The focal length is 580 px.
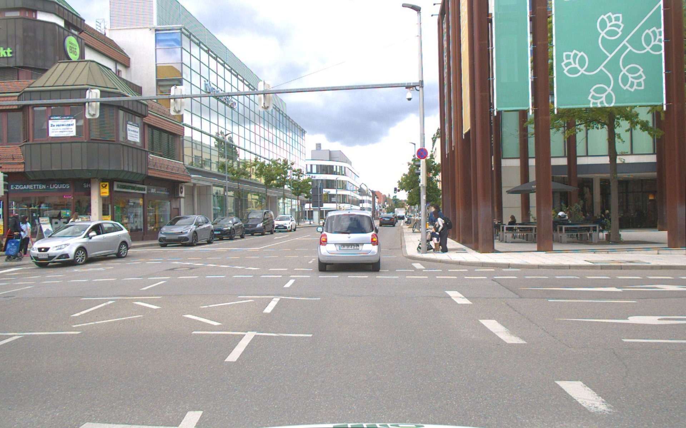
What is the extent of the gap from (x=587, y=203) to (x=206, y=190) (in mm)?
34634

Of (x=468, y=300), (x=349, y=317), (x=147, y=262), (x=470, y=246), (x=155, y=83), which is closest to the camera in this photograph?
(x=349, y=317)

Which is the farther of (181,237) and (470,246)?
(181,237)

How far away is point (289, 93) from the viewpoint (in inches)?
821

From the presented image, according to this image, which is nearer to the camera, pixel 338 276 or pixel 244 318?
pixel 244 318

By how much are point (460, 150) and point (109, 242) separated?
14.9 m

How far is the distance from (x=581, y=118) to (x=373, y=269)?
17.4 meters

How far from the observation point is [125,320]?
844 cm

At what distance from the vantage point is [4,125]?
99.6ft

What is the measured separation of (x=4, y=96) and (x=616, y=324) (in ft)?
105

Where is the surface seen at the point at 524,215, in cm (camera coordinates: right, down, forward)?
(1052, 27, 3446)

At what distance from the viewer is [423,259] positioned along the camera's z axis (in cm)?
1831

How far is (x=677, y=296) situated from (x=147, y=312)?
359 inches

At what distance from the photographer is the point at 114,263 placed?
65.9 ft

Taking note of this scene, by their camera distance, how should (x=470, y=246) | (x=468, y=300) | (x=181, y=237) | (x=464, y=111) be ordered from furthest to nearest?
(x=181, y=237), (x=464, y=111), (x=470, y=246), (x=468, y=300)

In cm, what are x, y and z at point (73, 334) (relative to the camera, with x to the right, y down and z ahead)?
(-360, 155, 755)

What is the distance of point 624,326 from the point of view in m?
7.69

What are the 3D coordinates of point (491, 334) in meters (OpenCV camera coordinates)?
(1.81, 1.49, 7.30)

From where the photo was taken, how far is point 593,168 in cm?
3601

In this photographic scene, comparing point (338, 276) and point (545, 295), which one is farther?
point (338, 276)

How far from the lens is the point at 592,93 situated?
19.5m

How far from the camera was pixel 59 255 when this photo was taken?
1935 centimetres

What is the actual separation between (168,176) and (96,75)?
782 cm
